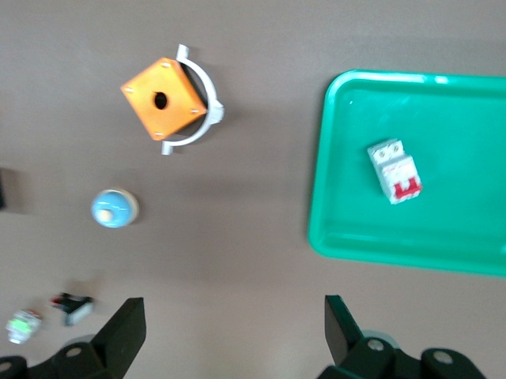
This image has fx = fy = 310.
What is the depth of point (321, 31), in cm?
38.9
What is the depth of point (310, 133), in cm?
43.0
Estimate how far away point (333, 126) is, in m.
0.408
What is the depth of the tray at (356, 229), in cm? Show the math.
Actual size ≈ 26.6 cm
Edges: (406, 265), (415, 73)
Size in pixels = √((415 − 406)² + (265 − 73)²) = 192 px
Distance = focal length × actual size ÷ size in pixels = 310 × 26.6 ÷ 192 = 42.9 cm
